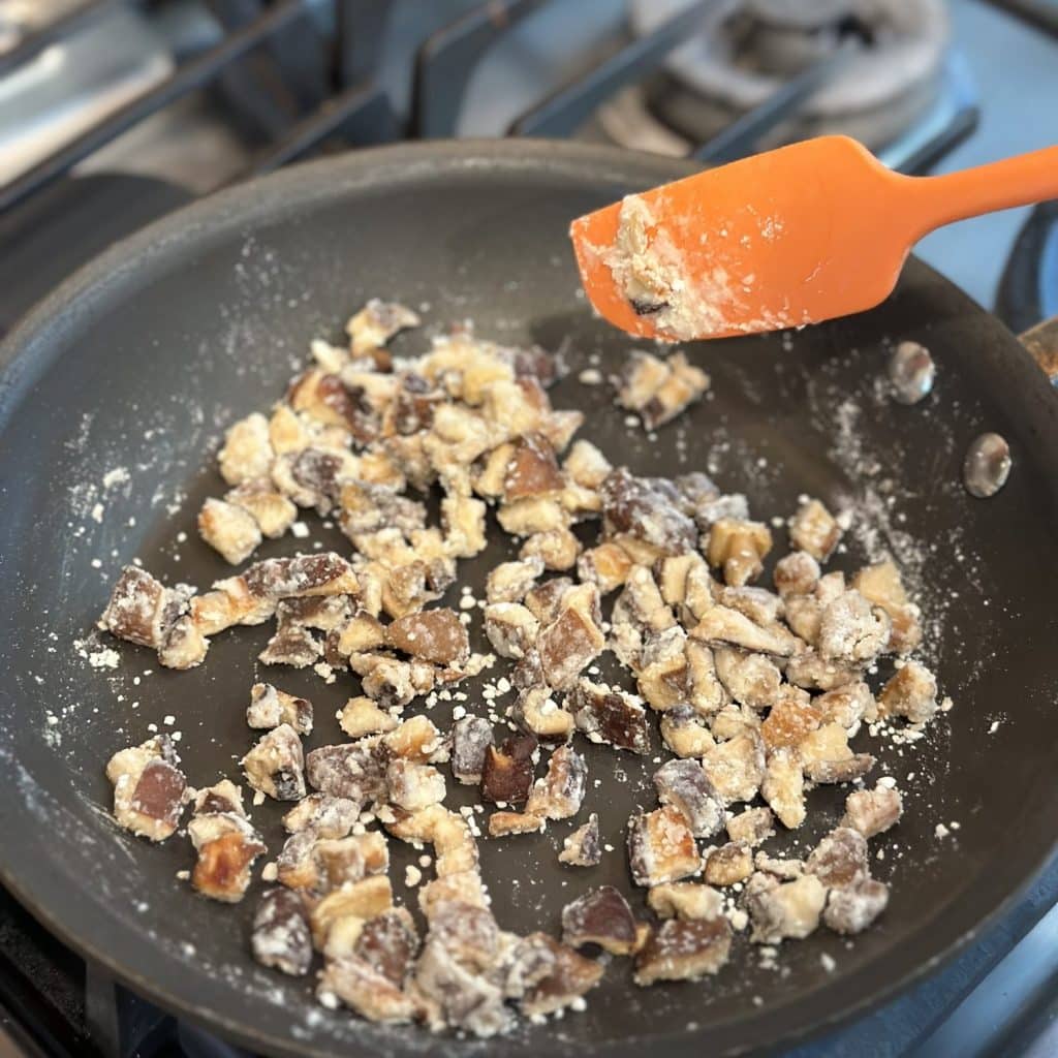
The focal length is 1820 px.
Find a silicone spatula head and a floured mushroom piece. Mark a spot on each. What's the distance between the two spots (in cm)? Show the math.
Silicone spatula head: pixel (751, 245), depth: about 44.3 cm
Floured mushroom piece: pixel (148, 788), depth: about 41.6 cm
Offset across the image: about 19.1 cm
Depth offset = 44.3 - 41.6 = 2.7 cm
Total distance = sqrt(offset across the image^2 + depth offset^2) = sqrt(19.1^2 + 2.7^2) = 19.3 cm
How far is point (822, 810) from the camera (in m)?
0.433
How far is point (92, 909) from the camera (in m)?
0.382
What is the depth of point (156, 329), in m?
0.485
